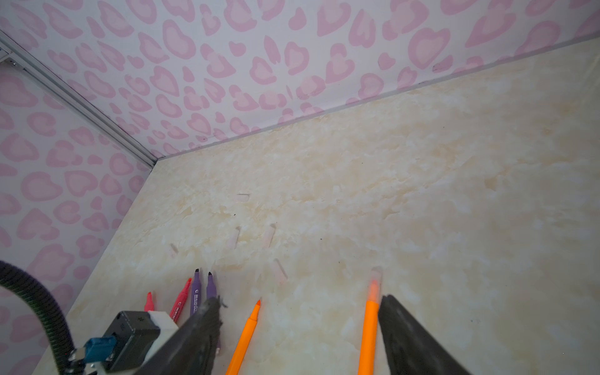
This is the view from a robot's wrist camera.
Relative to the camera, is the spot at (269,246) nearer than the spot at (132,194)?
yes
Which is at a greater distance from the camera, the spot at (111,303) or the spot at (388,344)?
The spot at (111,303) is farther.
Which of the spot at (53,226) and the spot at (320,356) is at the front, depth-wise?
The spot at (320,356), I think.
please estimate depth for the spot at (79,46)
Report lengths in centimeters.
I'd say 50.3 cm.
